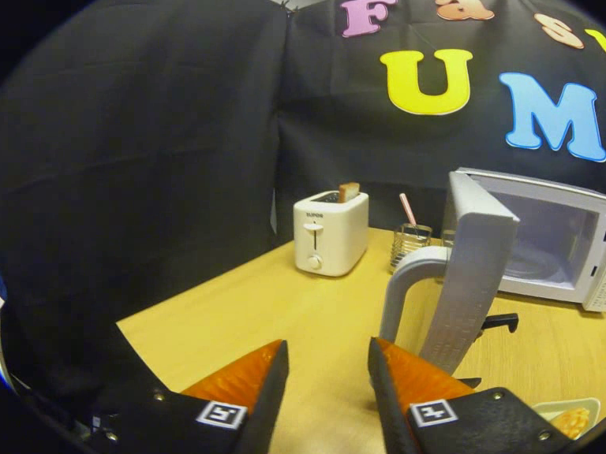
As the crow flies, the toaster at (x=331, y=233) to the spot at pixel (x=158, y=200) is 54.5 cm.
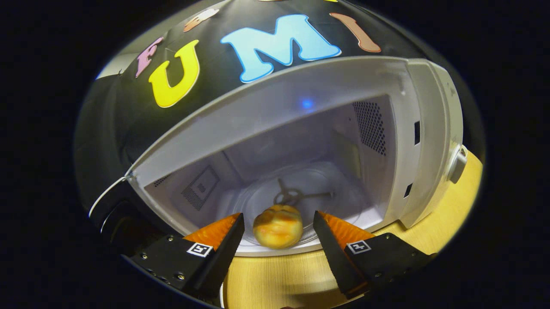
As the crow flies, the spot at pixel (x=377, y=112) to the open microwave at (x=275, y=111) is 9.5 cm.
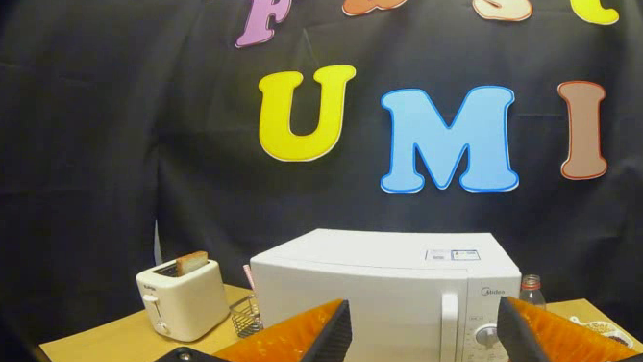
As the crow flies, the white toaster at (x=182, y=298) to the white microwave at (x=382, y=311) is 40.9 cm.
